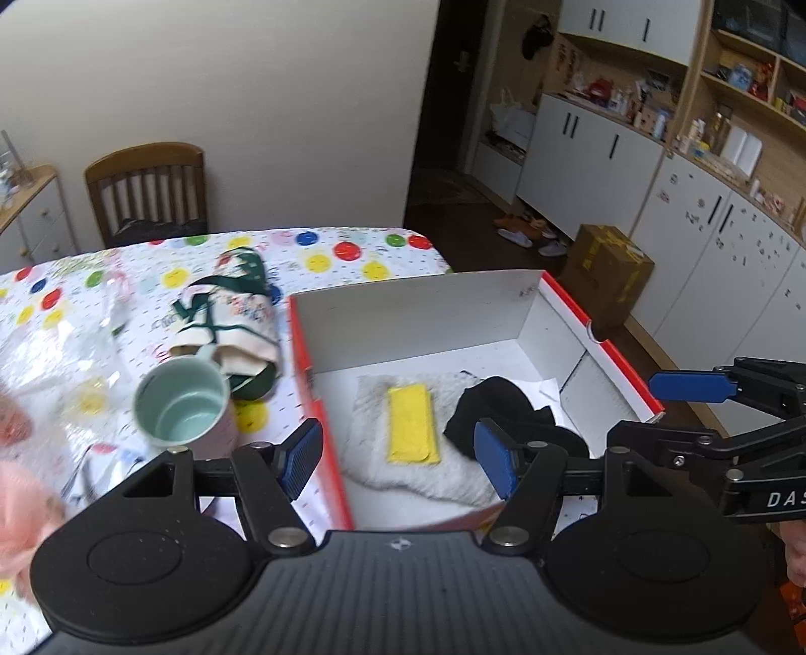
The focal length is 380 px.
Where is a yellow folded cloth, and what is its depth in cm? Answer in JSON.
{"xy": [411, 423], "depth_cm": 32.8}
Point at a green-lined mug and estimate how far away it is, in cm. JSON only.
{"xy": [184, 408], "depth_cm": 30.2}
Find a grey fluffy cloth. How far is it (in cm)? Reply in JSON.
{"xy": [373, 459], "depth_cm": 30.9}
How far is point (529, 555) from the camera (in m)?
0.053
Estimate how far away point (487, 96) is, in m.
2.482
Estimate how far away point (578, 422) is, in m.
0.369
